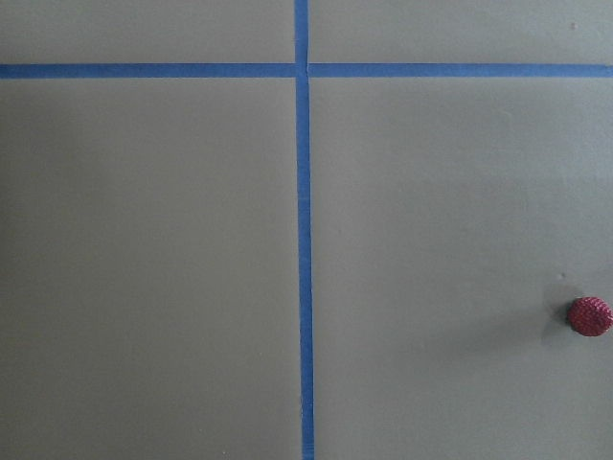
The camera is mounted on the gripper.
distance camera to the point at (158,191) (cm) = 32.3
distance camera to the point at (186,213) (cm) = 32.6
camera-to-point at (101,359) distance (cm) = 33.3
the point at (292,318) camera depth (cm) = 34.0
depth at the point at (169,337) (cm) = 33.5
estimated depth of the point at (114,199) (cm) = 32.1
